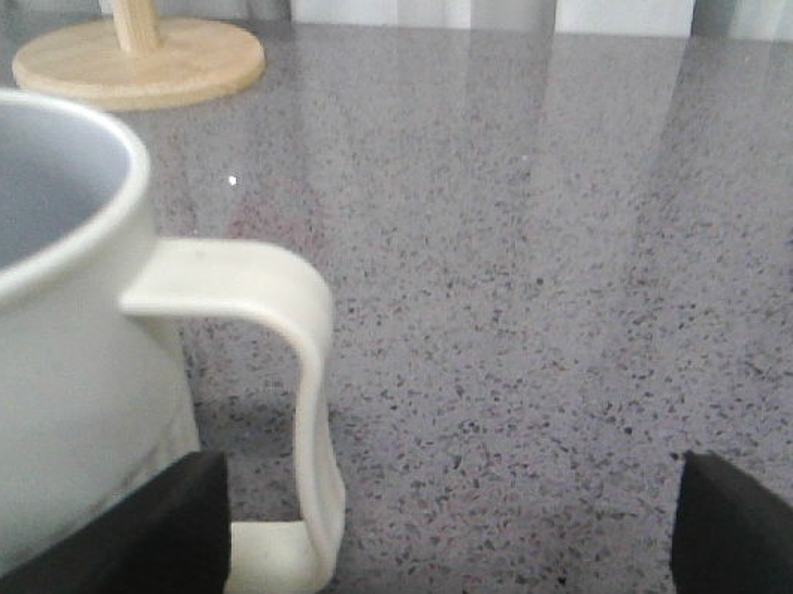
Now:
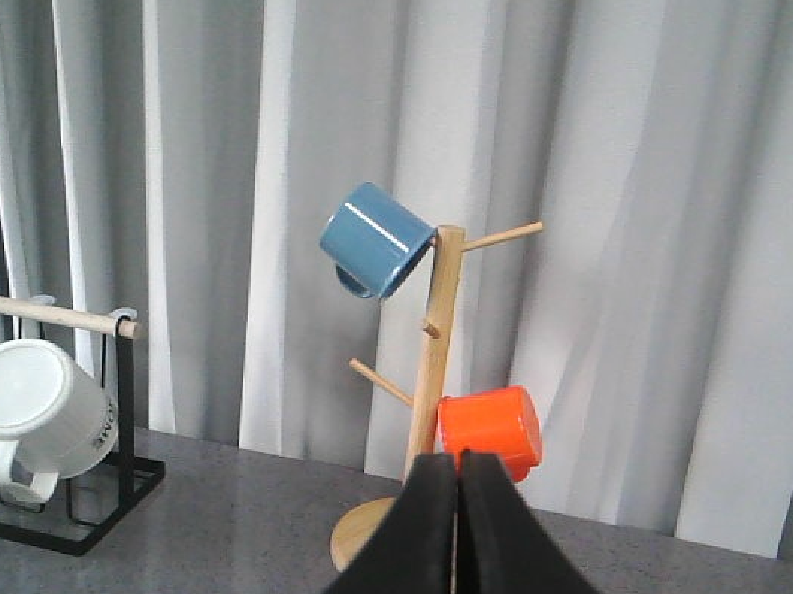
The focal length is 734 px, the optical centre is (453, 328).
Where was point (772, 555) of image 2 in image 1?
[685, 34]
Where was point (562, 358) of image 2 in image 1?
out of view
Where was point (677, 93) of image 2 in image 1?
out of view
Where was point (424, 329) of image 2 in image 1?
out of view
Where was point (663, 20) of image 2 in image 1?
out of view
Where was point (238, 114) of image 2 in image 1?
out of view
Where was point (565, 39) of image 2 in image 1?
out of view
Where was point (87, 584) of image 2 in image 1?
out of view
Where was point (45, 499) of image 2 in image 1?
out of view
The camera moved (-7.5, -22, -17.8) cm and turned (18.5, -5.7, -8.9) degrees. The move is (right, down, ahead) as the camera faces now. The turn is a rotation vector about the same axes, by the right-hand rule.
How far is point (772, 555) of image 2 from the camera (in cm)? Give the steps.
In image 1: (685, 34)
Lens distortion: small
Corrected for the turn = (685, 34) rotated by (-18.5, 5.7, 8.9) degrees = (774, 322)
Parallax in y = 322 - 555 = -233 px
Pixels from centre = 322 - 328 = -6 px
Depth = (focal length · move down - pixels from centre · move ahead) / parallax = (734 · (-22) - (-6) · (-17.8)) / (-233) = (-16148 - 106.8) / (-233) = -16254.8 / (-233) = 69.8 cm
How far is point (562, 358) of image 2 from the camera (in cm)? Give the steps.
In image 1: out of view, so can't triangulate
Depth by eye ≈ 67.4 cm
